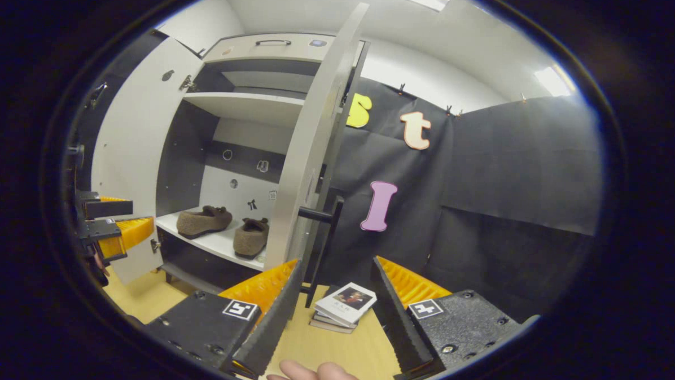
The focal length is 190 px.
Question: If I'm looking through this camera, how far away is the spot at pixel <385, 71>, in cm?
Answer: 88.5 cm

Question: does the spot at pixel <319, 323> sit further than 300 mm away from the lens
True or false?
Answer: true

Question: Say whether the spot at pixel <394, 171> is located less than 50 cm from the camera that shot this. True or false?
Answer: false

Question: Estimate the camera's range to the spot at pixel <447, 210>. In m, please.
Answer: 0.860 m

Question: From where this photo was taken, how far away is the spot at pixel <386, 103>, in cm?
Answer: 88.5 cm

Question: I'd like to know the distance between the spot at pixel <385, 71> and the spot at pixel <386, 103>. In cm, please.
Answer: 29.9 cm

